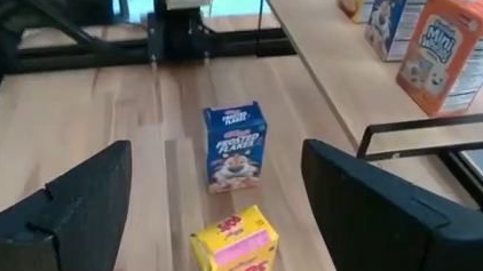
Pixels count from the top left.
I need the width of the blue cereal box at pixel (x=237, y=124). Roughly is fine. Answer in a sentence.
The blue cereal box at pixel (x=237, y=124) measures 72 mm across.
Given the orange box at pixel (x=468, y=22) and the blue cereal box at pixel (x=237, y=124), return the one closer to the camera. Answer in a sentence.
Comparing the orange box at pixel (x=468, y=22) and the blue cereal box at pixel (x=237, y=124), the smaller distance from the camera belongs to the orange box.
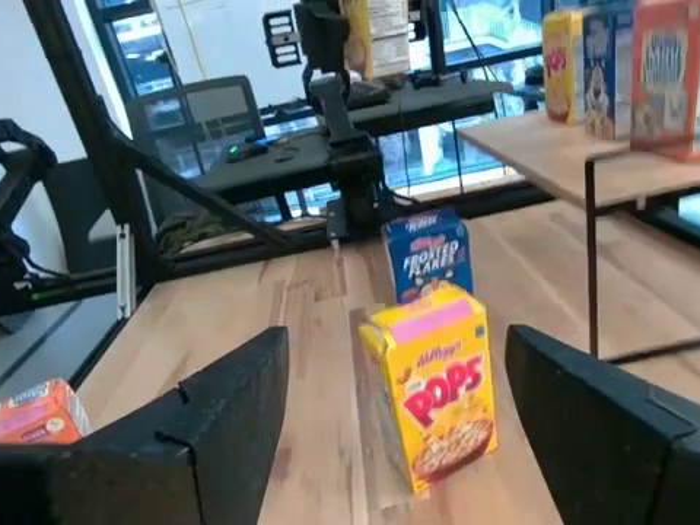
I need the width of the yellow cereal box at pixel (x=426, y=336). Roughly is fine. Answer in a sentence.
The yellow cereal box at pixel (x=426, y=336) measures 76 mm across.
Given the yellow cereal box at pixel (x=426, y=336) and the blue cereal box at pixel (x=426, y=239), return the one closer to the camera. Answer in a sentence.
Comparing the yellow cereal box at pixel (x=426, y=336) and the blue cereal box at pixel (x=426, y=239), the smaller distance from the camera belongs to the yellow cereal box.
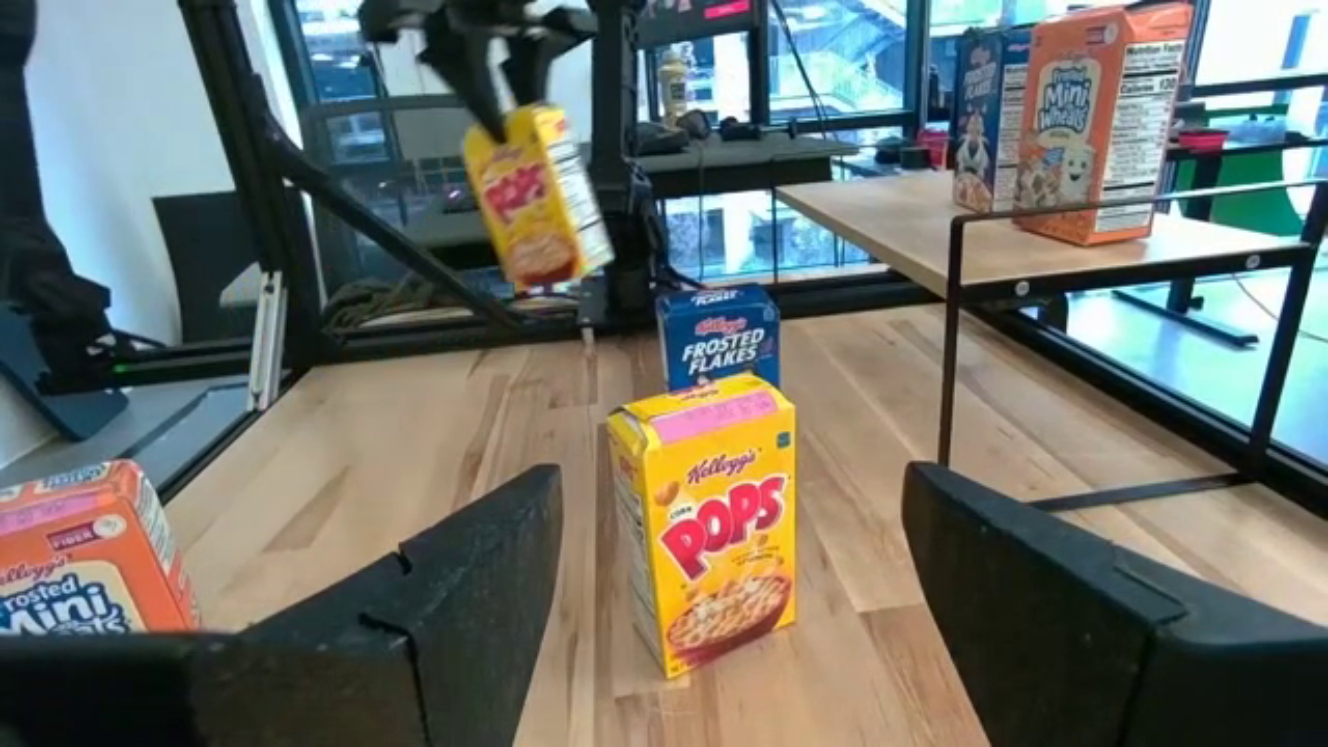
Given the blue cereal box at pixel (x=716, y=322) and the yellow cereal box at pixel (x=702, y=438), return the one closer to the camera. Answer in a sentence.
Comparing the blue cereal box at pixel (x=716, y=322) and the yellow cereal box at pixel (x=702, y=438), the smaller distance from the camera belongs to the yellow cereal box.
